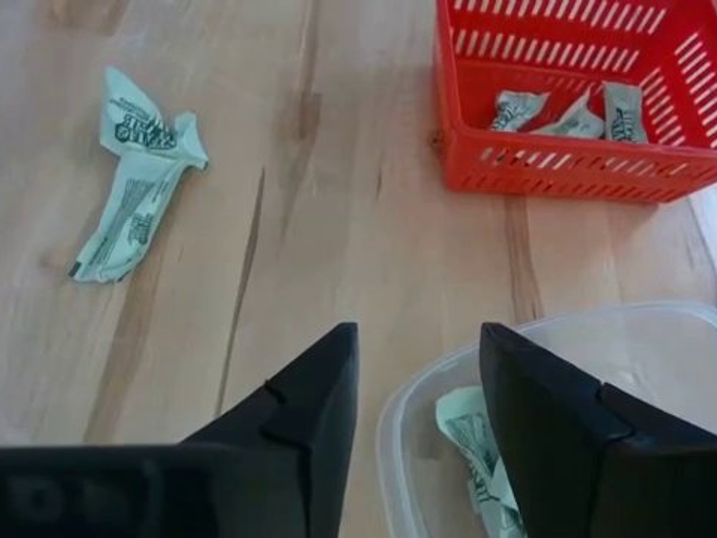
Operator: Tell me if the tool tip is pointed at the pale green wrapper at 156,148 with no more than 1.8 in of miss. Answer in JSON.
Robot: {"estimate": false}
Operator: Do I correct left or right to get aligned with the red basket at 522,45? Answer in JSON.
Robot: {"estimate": "right"}
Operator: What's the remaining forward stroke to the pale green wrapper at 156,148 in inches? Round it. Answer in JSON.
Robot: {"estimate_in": 5}
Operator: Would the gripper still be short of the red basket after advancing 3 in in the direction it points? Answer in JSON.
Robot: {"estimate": true}
